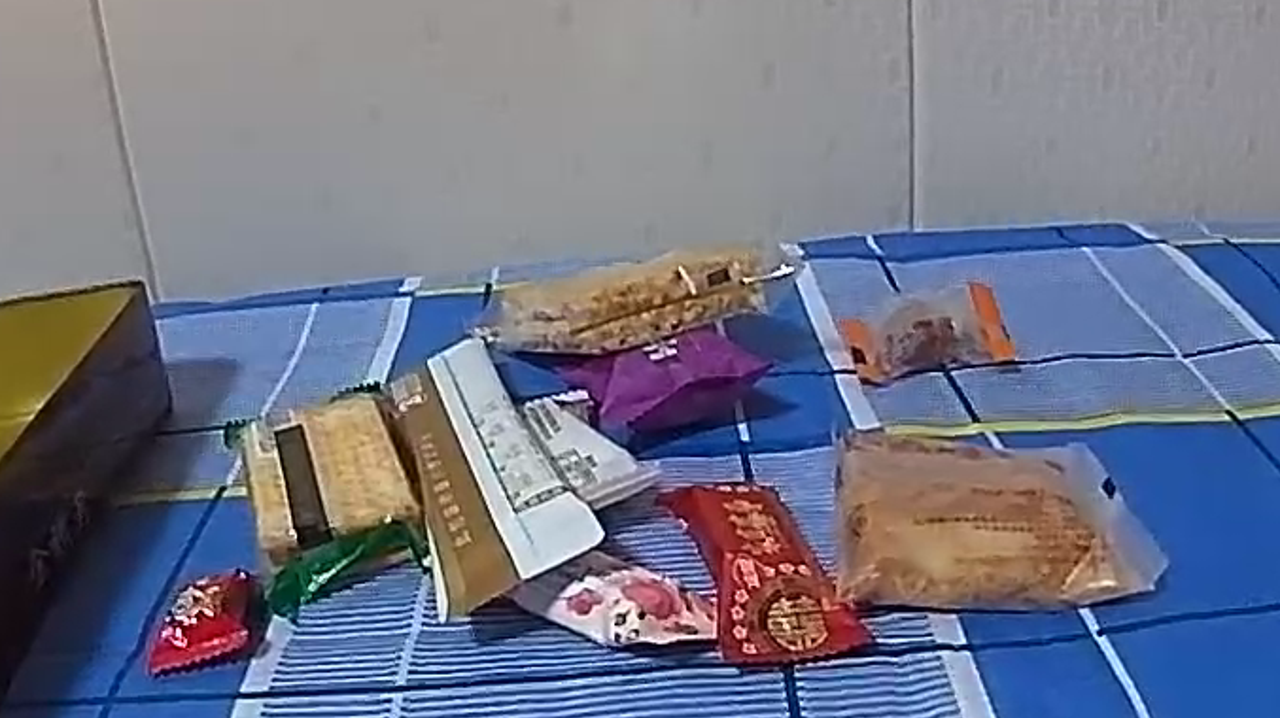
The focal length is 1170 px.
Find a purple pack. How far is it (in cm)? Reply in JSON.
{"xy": [668, 380], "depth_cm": 35.7}
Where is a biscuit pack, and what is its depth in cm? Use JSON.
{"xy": [329, 473], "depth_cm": 33.9}
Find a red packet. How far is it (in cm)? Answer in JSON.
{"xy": [776, 596], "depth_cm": 27.4}
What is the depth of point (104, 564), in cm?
33.9
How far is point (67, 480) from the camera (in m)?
0.33
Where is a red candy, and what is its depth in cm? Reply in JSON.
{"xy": [203, 620], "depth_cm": 29.1}
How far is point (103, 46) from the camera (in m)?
0.50
